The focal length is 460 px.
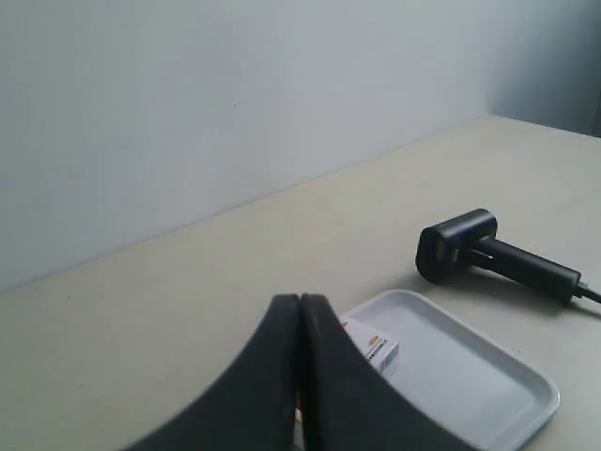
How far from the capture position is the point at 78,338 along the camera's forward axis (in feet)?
1.661

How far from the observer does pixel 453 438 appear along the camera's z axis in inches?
2.45

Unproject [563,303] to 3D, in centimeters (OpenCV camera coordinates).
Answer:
(27.7, 10.3, 48.7)

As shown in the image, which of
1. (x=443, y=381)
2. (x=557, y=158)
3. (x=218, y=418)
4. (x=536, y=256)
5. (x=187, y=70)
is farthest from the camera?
(x=557, y=158)

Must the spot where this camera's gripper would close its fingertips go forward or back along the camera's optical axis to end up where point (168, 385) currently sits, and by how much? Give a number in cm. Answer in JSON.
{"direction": "forward", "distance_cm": 31.8}

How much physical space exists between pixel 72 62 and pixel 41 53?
32mm

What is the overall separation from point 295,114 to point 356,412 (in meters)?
0.703

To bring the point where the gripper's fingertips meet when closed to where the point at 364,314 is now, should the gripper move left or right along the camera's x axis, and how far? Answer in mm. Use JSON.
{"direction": "right", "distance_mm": 69}

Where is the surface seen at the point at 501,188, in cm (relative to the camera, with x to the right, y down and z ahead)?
(32.0, -2.6, 73.2)

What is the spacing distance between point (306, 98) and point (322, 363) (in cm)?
69.6

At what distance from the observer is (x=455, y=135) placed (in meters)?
0.958

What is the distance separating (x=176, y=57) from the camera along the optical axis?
0.599 metres

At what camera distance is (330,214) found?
0.702 meters

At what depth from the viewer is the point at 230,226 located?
0.699 meters

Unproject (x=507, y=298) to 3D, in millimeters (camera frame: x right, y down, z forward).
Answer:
(225, 101, 502)

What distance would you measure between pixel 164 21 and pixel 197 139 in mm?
161

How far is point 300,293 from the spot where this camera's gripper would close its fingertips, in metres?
0.426

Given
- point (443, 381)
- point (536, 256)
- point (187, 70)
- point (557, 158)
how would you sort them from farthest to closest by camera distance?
point (557, 158) → point (187, 70) → point (536, 256) → point (443, 381)

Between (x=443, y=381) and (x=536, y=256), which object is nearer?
(x=443, y=381)

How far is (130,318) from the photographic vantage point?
20.86 inches

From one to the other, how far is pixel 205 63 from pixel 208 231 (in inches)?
9.43

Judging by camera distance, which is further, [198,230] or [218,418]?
[198,230]

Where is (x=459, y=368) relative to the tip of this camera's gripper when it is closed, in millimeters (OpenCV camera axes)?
(144, 117, 303)

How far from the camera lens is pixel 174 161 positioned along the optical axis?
0.656m

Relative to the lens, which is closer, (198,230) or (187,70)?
(187,70)

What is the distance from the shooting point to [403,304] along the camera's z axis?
50.5 cm

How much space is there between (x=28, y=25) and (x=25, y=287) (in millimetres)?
321
